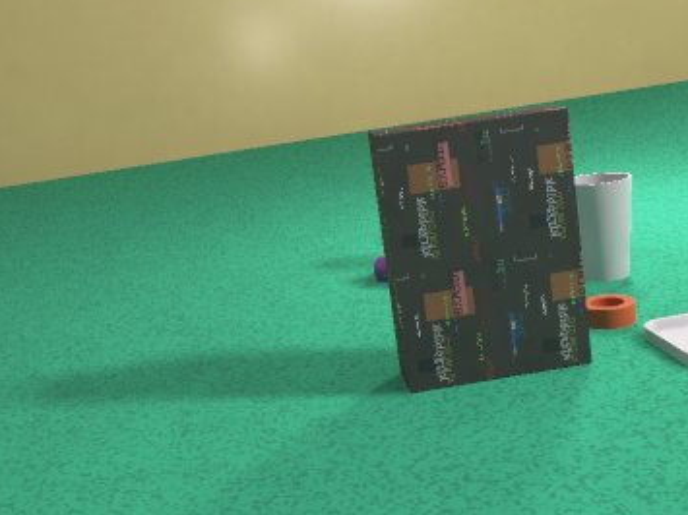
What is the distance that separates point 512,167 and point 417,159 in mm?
78

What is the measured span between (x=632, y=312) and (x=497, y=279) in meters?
0.183

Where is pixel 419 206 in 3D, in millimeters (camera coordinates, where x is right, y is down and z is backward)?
(61, -42, -724)

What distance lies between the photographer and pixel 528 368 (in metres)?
0.760

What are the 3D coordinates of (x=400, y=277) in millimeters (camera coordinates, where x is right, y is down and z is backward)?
(46, 17, -735)

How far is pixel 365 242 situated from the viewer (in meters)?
1.399

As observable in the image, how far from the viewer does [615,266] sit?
0.993 m

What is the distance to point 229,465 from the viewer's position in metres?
0.670

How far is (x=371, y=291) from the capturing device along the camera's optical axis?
1.105 m

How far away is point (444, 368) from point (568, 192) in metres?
0.179

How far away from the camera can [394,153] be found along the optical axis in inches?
28.10

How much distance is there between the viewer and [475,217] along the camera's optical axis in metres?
0.730

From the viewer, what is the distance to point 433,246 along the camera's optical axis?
28.81 inches

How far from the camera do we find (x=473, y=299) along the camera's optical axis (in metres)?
0.744

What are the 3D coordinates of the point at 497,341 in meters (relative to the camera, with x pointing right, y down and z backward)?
(0.129, 0.071, -0.753)

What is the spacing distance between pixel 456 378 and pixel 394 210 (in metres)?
0.154
